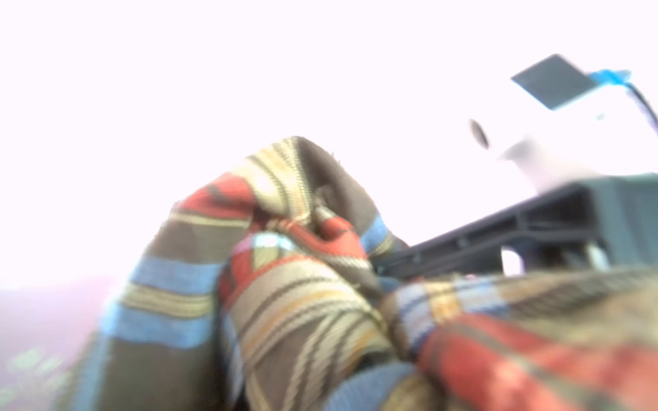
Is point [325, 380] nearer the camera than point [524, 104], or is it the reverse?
point [325, 380]
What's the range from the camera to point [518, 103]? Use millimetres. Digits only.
112
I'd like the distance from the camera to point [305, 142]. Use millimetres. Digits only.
85
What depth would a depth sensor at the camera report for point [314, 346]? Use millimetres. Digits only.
59
